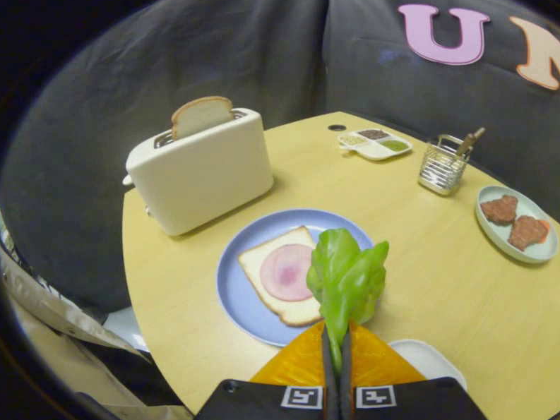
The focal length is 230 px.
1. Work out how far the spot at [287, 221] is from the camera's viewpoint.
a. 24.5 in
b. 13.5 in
b
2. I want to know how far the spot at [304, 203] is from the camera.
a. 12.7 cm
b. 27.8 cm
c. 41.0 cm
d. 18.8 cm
c
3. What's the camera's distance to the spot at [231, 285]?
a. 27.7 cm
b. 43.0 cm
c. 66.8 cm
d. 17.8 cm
a
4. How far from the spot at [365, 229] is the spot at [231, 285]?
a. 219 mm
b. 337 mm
a
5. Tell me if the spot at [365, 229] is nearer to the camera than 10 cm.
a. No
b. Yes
a
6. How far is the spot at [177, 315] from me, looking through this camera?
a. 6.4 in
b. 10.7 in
b
